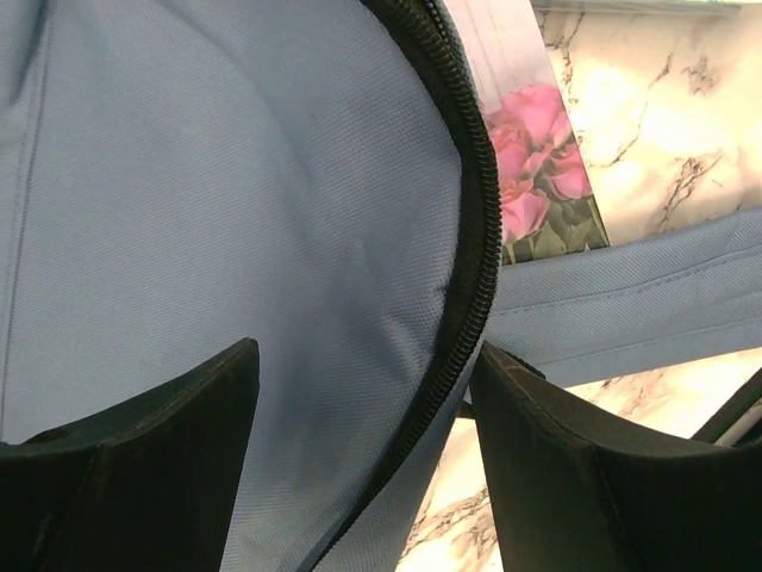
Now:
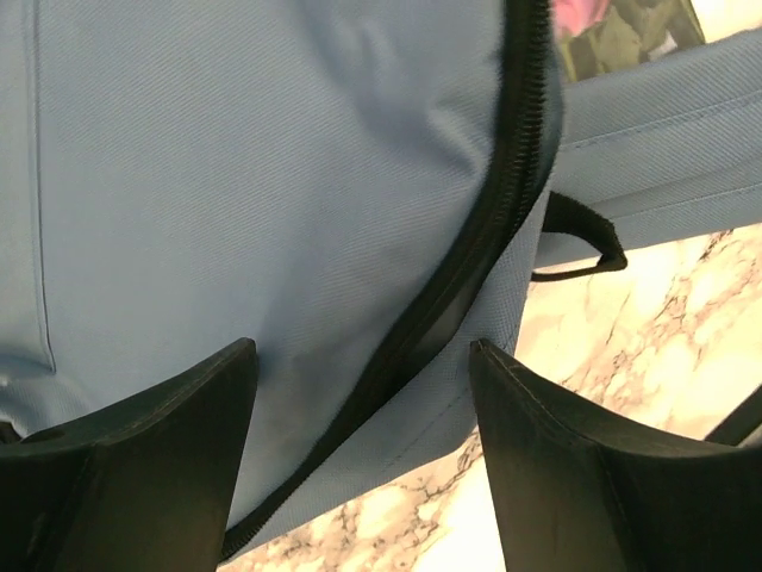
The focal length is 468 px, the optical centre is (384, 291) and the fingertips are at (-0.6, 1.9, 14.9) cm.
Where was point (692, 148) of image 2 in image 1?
[601, 319]
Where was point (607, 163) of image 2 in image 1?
[537, 326]
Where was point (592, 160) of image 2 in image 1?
[525, 323]
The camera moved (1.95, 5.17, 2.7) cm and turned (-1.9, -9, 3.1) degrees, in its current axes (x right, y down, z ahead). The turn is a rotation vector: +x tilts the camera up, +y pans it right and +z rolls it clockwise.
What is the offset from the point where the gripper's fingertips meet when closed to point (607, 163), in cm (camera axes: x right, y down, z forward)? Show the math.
Same point in image 1: (537, 326)
Lens distortion: small
With the camera's turn undone = (537, 326) rotated by (1.9, 9, -3.1) degrees = (625, 301)
Disparity in y = 301 - 163 = 138 px
Pixels from centre = 301 - 291 = 10 px
Depth = (focal length * move down - pixels from centre * move ahead) / disparity = (468 * 5.17 - 10 * 2.7) / 138 = (2419.56 - 27) / 138 = 2392.56 / 138 = 17.3 cm
Right of the camera ≈ 8.4 cm
Down from the camera ≈ -4.8 cm
Offset = (right, down, depth) - fingertips = (8.4, -4.8, 17.3) - (-0.6, 1.9, 14.9) = (9.0, -6.7, 2.4) cm
Between the fingers? no
